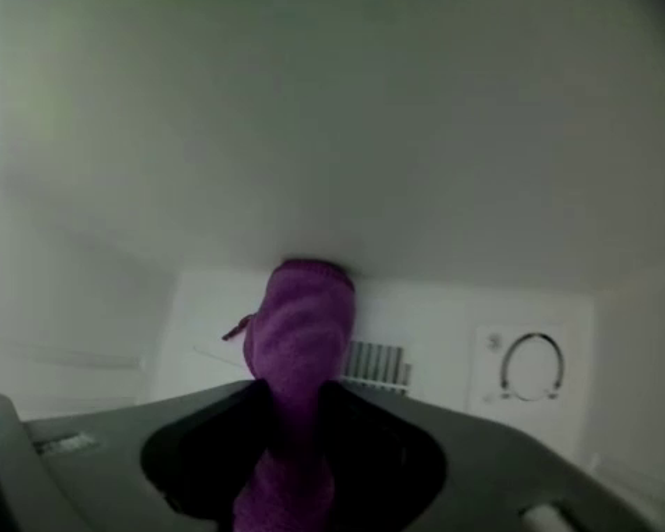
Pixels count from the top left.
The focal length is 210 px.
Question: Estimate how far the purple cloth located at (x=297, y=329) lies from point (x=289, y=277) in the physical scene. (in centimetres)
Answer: approx. 3 centimeters

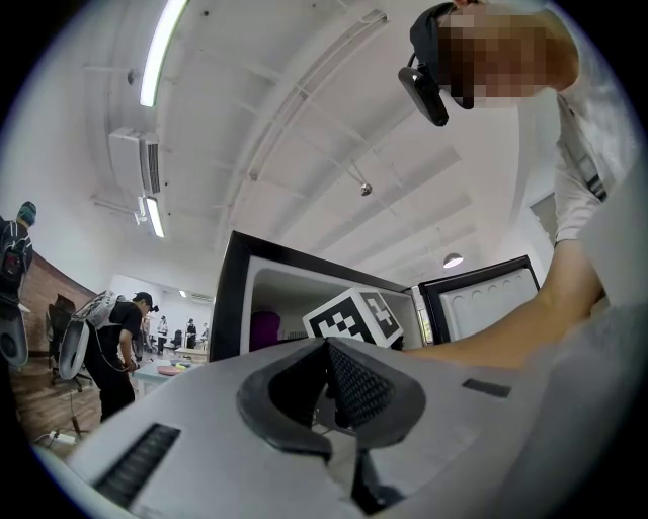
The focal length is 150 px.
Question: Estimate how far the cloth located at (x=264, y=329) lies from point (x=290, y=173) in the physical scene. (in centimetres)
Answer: approx. 288 centimeters

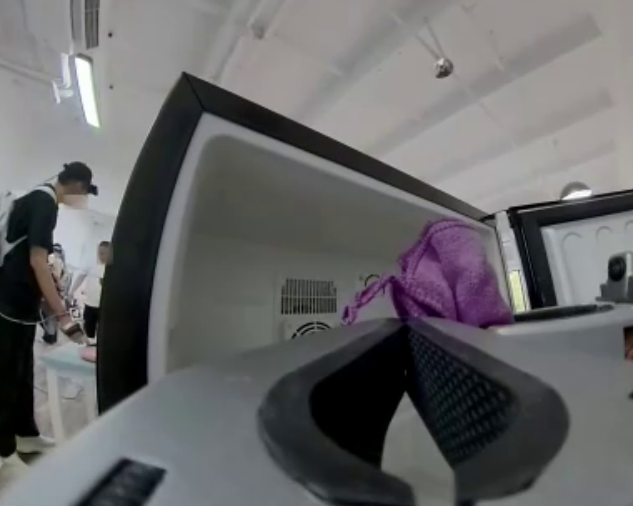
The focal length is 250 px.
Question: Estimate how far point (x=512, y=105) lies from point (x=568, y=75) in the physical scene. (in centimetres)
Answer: approx. 91 centimeters

